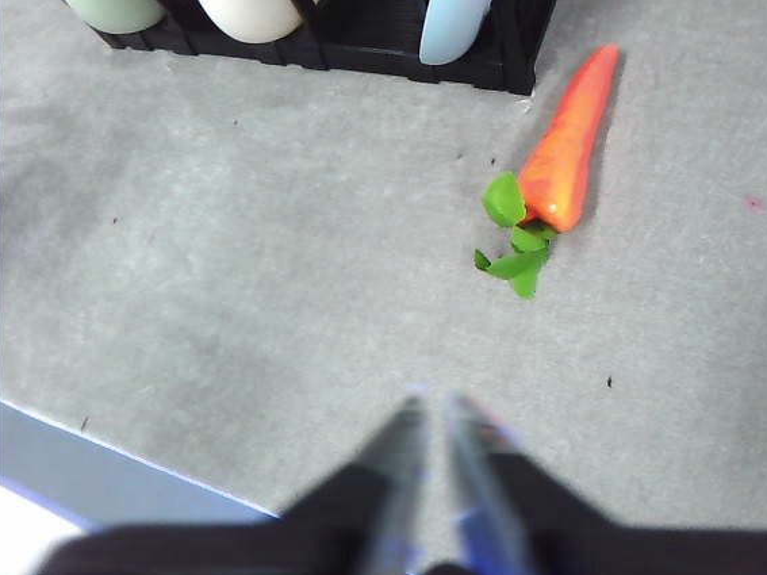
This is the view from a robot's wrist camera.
- Which gripper-frame move puts the fingers right at the rack at (363, 27)?
(1) right: 5.6 centimetres / up: 8.9 centimetres / forward: 39.0 centimetres (2) left: 5.6 centimetres / down: 8.9 centimetres / forward: 39.0 centimetres (3) left: 5.6 centimetres / up: 8.9 centimetres / forward: 39.0 centimetres (4) right: 5.6 centimetres / down: 8.9 centimetres / forward: 39.0 centimetres
- 3
- In which direction and by how much should the end effector translate sideways to align with the carrot at (552, 179)?
(1) left: 6.6 centimetres (2) right: 6.6 centimetres
- 2
- Quick check: fingertips to the carrot at (552, 179), along the approach axis, how far?
(1) 12.9 centimetres (2) 42.6 centimetres (3) 23.4 centimetres
- 3
- How much should the hand move up or down, in its own frame, to line up with the carrot at (552, 179)? Report lengths in centimetres.
- up: 0.4 centimetres
